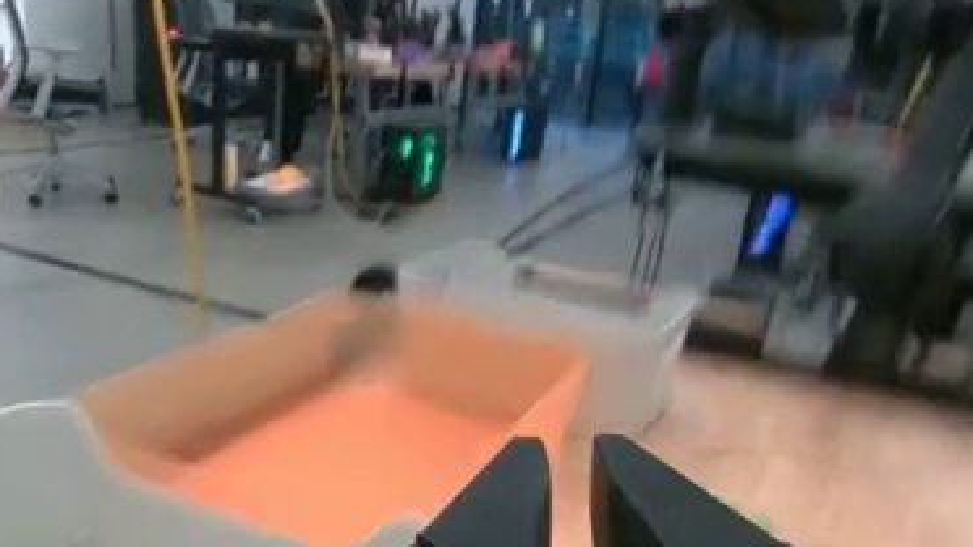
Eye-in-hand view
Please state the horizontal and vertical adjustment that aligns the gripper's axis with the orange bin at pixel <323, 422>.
left: 11.2 cm, down: 18.9 cm
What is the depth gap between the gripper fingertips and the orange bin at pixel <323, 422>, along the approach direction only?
38.1 cm
